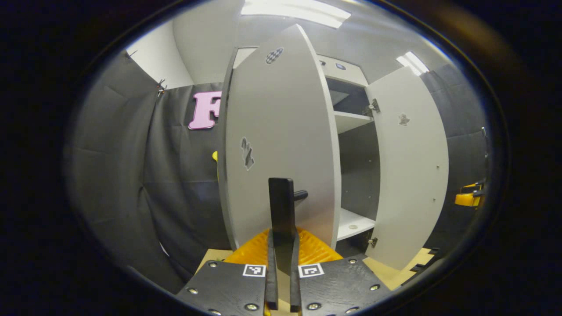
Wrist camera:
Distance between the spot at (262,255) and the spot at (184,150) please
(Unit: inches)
8.9

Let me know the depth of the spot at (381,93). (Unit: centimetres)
11.8

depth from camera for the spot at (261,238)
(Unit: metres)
0.099

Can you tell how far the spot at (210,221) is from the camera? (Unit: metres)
0.211

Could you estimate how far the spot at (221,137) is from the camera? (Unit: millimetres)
180

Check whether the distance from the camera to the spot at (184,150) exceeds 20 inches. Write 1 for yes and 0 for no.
0

